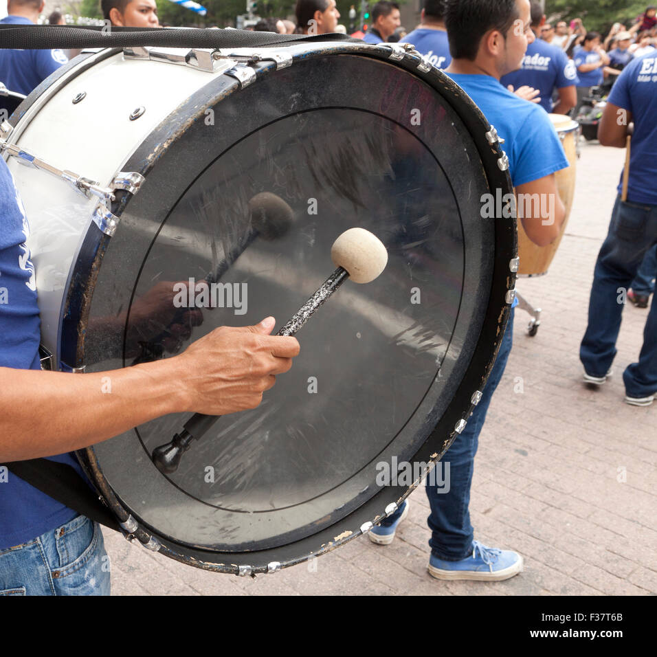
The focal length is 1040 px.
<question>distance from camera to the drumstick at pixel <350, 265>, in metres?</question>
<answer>It's about 1.219 metres away.</answer>
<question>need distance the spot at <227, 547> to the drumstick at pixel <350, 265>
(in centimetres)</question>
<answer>Straight line: 38.5 centimetres.</answer>
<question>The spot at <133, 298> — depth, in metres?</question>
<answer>Somewhere near 1.129 metres.</answer>
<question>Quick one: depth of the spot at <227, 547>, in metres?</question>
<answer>The spot at <227, 547> sits about 1.301 metres away.</answer>
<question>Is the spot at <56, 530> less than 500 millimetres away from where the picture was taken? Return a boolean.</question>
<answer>False</answer>
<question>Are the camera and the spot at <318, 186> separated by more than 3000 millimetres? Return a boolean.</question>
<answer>False</answer>
